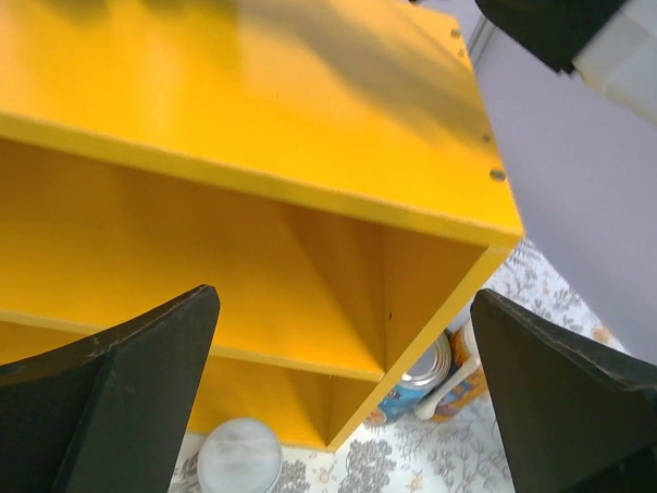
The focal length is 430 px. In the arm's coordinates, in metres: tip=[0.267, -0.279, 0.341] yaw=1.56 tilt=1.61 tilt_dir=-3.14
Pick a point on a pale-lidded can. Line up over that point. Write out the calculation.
Pale-lidded can: pixel (239, 457)
Going straight down, the gripper lands at: (249, 480)
Gap right in the image ≈ -0.011 m
Gap up in the image ≈ 0.016 m
Image right, in the arm's axes = (cos(yaw), sin(yaw)) = (cos(1.56), sin(1.56)) = (0.011, 1.000)
Image up, in the arm's axes = (-sin(yaw), cos(yaw)) = (-1.000, 0.011)
Move = gap right * image right + gap up * image up = -0.011 * (0.011, 1.000) + 0.016 * (-1.000, 0.011) = (-0.016, -0.011) m
Target = tip + move = (0.267, -0.279) + (-0.016, -0.011) = (0.251, -0.290) m
Length of the move = sqrt((-0.016)^2 + (-0.011)^2) = 0.019 m
Already lined up (within 0.02 m)? 0.019 < 0.02, so yes
